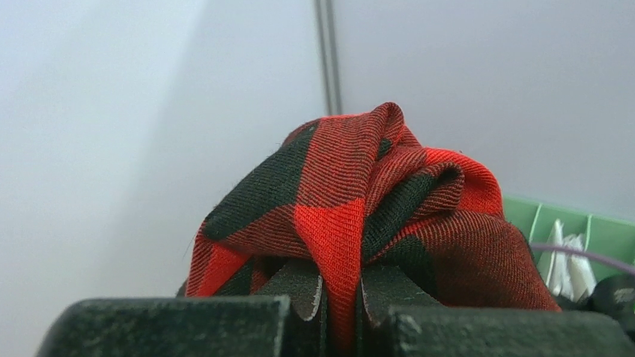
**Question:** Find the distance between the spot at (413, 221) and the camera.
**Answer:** It's about 10.6 centimetres away.

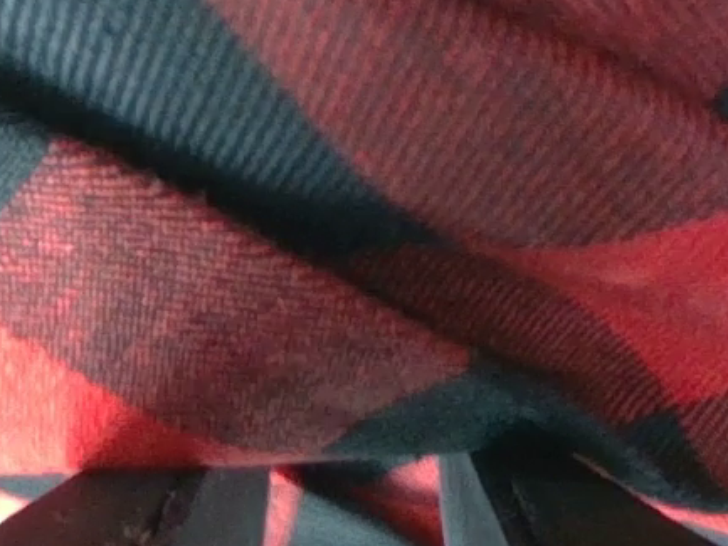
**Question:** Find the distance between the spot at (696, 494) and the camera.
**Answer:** It's about 11.0 centimetres away.

